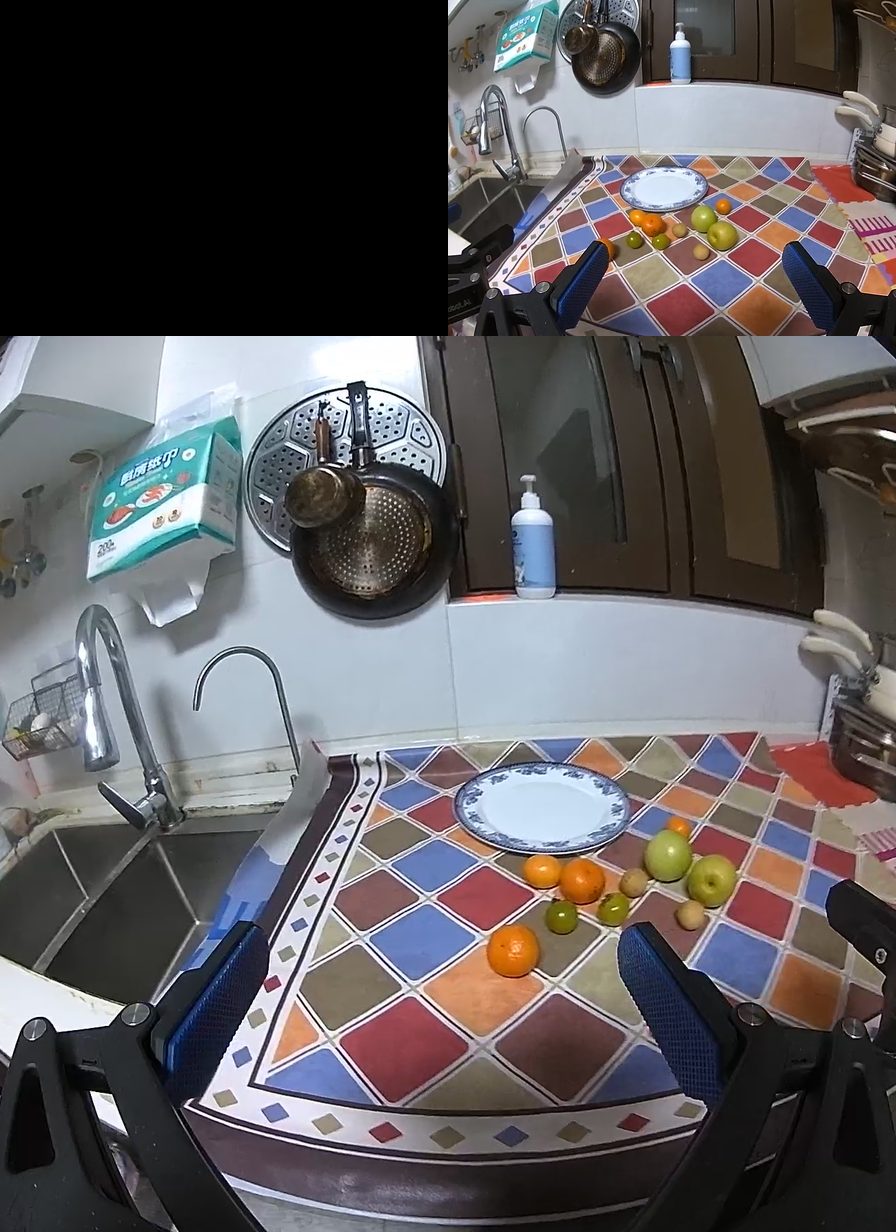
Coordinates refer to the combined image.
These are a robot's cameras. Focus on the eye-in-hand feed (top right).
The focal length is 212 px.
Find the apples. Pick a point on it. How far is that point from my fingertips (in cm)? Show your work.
Where the fingertips would meet: pixel (697, 237), depth ≈ 12.9 cm
Apples: pixel (720, 235), depth ≈ 32.9 cm
Ahead = object depth - fingertip depth = 32.9 - 12.9 = 20.0 cm
Right of the fingertips ≈ 3.9 cm
Down from the fingertips ≈ 5.4 cm
Total distance = sqrt(ahead^2 + right^2 + down^2) = sqrt(20.0^2 + 3.9^2 + 5.4^2) = 21.1 cm
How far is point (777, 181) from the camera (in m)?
0.56
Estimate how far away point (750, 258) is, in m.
0.33
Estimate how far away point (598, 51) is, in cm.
46.2
